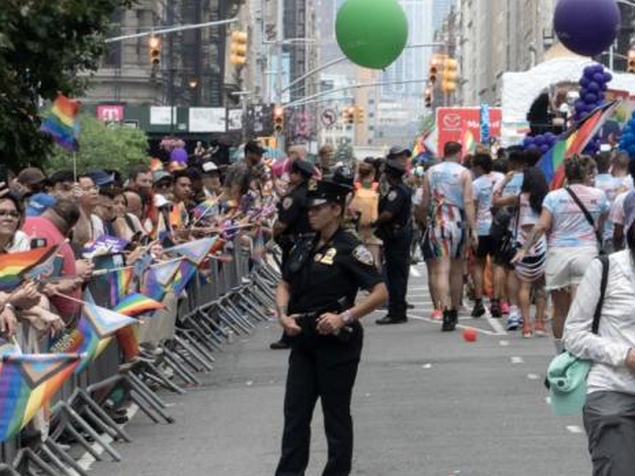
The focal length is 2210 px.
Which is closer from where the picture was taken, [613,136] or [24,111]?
[24,111]

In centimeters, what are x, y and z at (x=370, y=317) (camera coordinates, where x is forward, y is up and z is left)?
(2819, -101, -68)

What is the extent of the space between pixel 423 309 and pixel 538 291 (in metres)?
5.07

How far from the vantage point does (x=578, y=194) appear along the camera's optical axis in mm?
19798

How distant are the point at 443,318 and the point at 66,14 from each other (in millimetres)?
6935

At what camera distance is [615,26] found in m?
32.4

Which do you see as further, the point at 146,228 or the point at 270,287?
the point at 270,287

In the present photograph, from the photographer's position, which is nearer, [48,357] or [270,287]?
[48,357]

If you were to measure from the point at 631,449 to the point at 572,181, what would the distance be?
36.7 ft

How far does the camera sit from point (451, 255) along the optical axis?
25.4 meters

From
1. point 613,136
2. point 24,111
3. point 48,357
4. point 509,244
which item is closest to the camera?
point 48,357

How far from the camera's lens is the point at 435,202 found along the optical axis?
86.1 ft

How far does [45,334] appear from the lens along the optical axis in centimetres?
1304

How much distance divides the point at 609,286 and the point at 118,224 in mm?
11175

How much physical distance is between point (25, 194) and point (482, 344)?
7.39 m

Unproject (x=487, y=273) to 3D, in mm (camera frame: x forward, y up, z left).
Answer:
(27766, -448, -2133)

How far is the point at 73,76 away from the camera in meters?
22.6

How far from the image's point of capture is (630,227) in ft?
30.5

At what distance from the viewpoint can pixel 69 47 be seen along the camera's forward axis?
21542 mm

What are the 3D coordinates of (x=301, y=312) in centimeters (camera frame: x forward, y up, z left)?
(1280, -43, 10)

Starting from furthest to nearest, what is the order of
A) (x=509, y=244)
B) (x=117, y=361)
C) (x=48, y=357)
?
1. (x=509, y=244)
2. (x=117, y=361)
3. (x=48, y=357)

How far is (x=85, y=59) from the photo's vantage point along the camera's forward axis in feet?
73.6

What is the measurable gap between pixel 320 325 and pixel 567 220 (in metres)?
7.43
